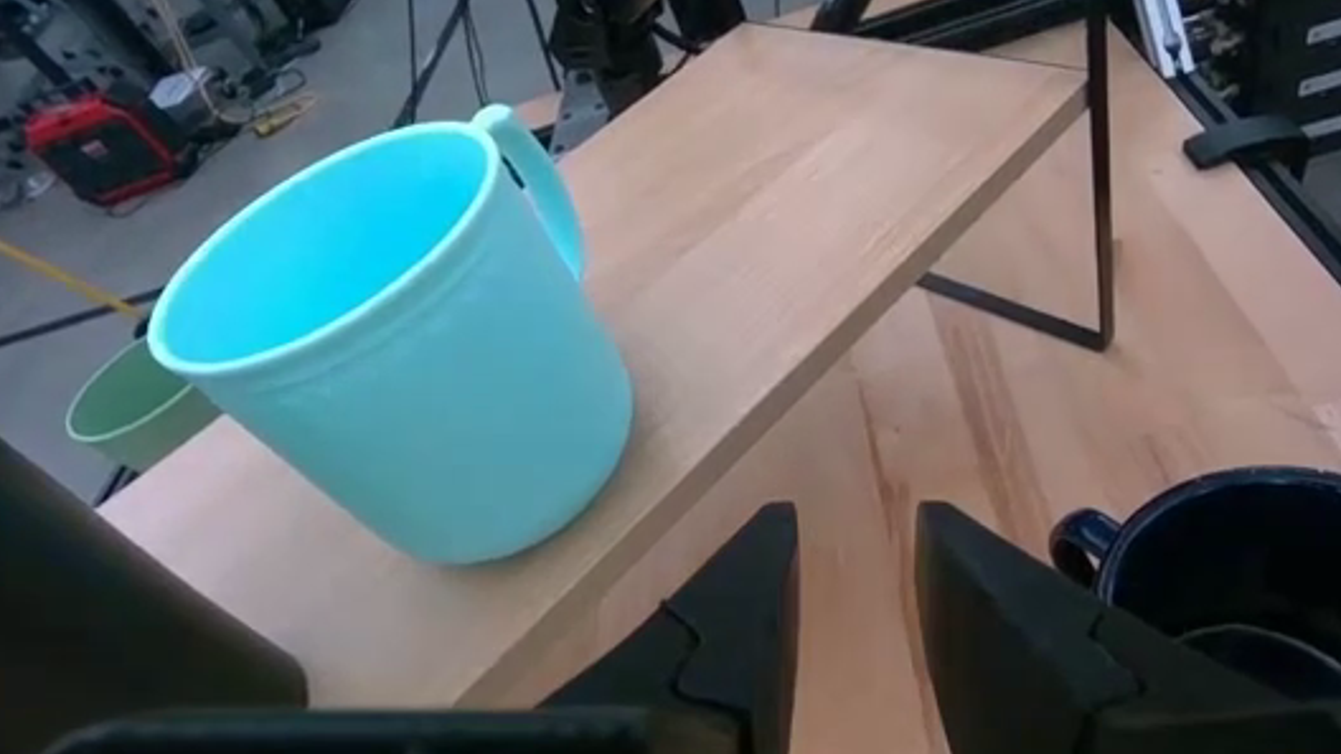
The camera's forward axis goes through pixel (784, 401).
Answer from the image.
Write the position of the black cup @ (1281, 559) relative to the camera as x, y, z, in inches, using the axes x forward, y left, z up.
[10.2, -6.3, -2.0]
x, y, z in inches of the cyan mug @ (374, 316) relative to the camera (x forward, y left, z up)?
[6.2, 3.1, 0.7]
